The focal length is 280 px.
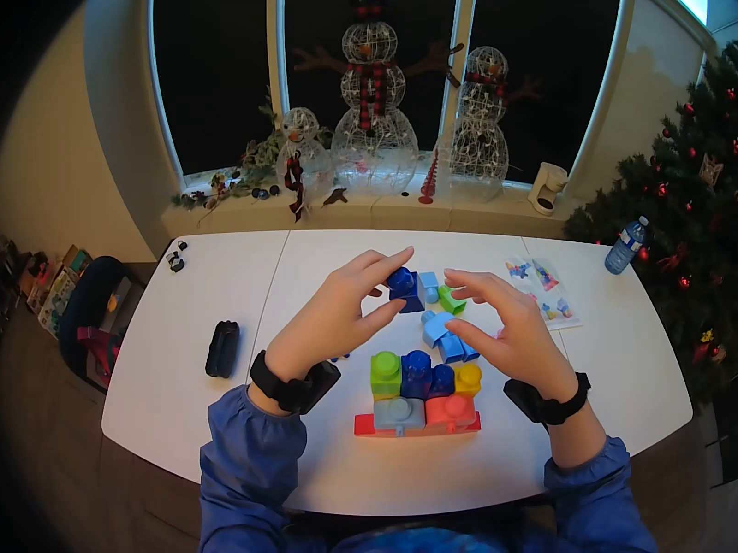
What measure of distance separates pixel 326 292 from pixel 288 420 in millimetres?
138

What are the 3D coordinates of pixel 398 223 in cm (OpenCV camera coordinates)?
(14.1, -25.4, 134.8)

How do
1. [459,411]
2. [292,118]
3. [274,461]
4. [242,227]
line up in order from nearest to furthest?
[274,461], [459,411], [292,118], [242,227]

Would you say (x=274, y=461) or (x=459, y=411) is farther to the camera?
(x=459, y=411)

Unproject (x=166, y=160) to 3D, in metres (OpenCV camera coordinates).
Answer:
(-1.174, -0.645, 1.208)

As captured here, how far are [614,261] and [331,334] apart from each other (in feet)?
2.476

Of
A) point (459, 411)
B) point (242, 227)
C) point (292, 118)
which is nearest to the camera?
point (459, 411)

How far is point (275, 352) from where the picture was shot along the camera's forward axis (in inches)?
9.88

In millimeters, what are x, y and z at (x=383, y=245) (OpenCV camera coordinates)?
(32, -72, 650)

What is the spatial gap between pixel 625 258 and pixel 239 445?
88.8cm

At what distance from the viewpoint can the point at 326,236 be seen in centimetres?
67.6

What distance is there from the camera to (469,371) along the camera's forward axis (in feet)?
0.944

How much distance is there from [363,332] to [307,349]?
54mm

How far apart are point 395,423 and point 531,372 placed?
16.5 cm

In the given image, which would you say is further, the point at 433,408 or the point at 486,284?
the point at 433,408

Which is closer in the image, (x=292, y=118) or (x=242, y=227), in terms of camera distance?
(x=292, y=118)

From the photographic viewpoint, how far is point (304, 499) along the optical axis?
1.099 ft

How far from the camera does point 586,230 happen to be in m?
0.922

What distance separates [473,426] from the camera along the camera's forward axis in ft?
1.170

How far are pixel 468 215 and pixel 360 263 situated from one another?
46.52 inches

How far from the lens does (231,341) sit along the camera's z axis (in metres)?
0.478

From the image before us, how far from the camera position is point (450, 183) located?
51.39 inches

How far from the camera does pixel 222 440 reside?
0.229 m
